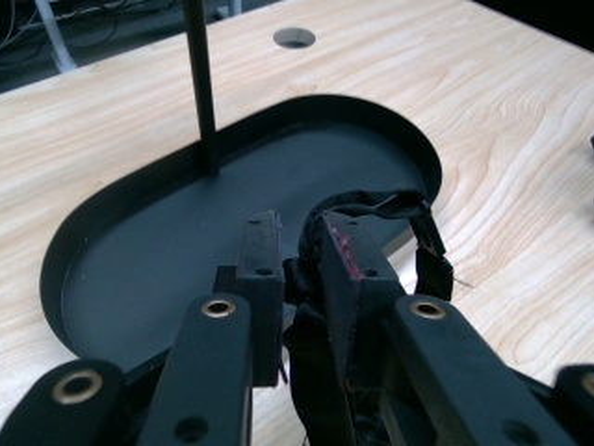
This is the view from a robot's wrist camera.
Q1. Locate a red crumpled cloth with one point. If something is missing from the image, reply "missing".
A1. missing

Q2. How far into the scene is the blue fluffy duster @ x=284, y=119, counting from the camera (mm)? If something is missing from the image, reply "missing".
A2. missing

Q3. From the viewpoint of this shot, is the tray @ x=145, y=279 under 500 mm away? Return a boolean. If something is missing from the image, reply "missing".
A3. true

